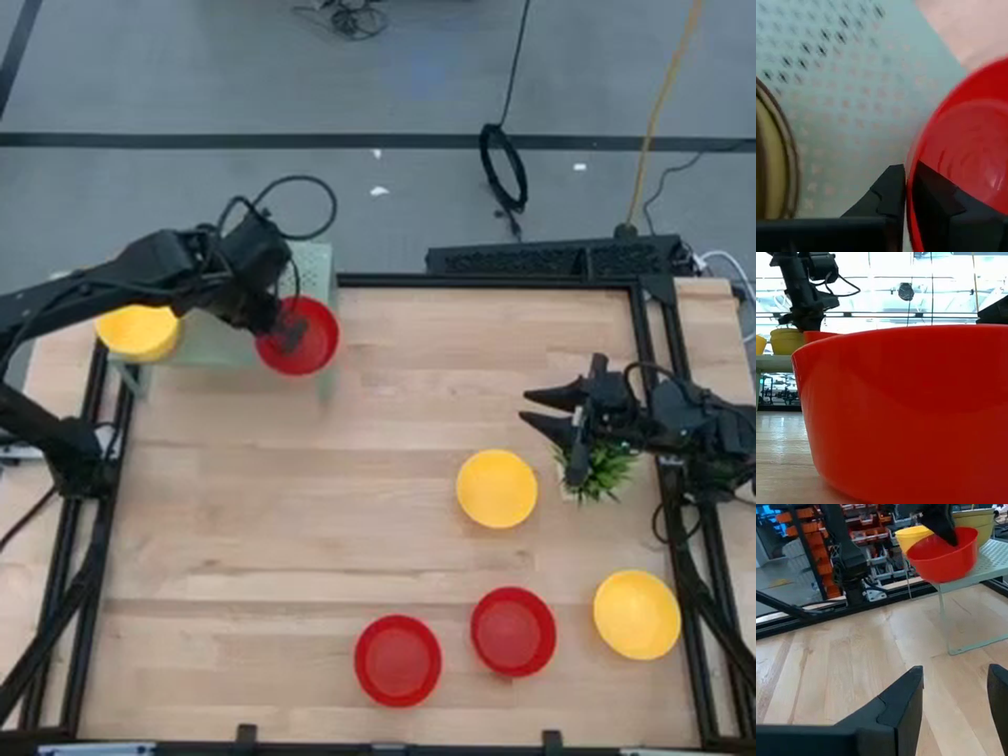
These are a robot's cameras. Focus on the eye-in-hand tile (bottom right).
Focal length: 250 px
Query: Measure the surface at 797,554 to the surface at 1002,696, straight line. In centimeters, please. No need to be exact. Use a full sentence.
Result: The vector from the surface at 797,554 to the surface at 1002,696 has a length of 278 cm.
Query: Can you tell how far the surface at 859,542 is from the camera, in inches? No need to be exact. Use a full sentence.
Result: Looking through the camera, the surface at 859,542 is about 87 in away.
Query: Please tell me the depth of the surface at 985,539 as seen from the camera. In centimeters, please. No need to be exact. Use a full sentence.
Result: Measured from the camera, the surface at 985,539 is 48 cm away.
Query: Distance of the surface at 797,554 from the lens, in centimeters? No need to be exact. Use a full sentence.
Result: The distance between the lens and the surface at 797,554 is 262 cm.
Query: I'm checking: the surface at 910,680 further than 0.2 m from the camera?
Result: No
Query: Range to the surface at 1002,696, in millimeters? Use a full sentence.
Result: Relative to the camera, the surface at 1002,696 sits at a depth of 80 mm.
